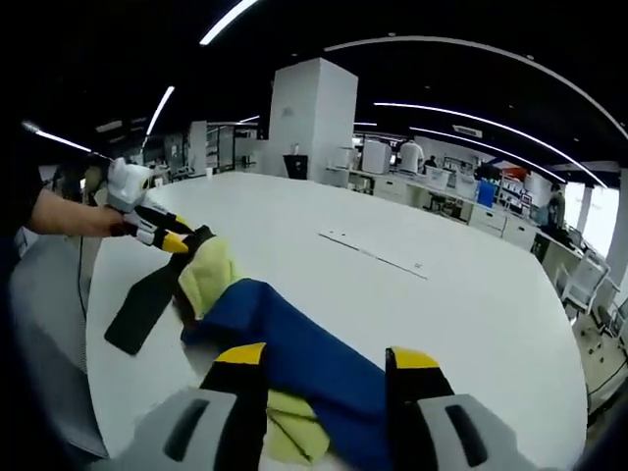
The depth of point [389, 236] exceeds that of point [385, 295] by 227 millimetres.
The depth of point [260, 133] exceeds that of point [459, 196] by 1304 millimetres.
The depth of point [332, 97] exceeds that of point [395, 360] by 2338 millimetres.
The direct distance between point [260, 133] and point [326, 197] works out to 3018 millimetres.
